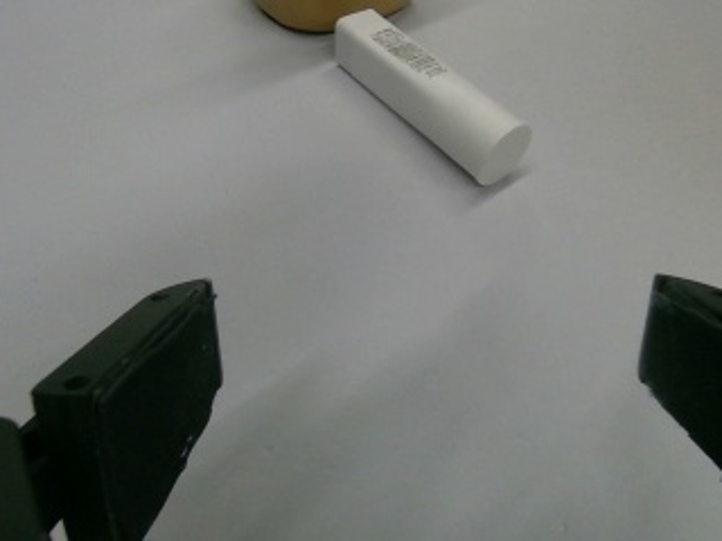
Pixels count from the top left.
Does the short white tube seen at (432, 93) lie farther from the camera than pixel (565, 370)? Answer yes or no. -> yes
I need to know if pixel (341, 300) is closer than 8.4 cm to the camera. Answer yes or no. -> no
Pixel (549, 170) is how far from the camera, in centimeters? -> 17.9
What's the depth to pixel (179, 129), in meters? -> 0.177
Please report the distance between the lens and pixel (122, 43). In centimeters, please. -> 20.5
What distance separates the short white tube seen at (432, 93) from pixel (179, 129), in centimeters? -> 9.1
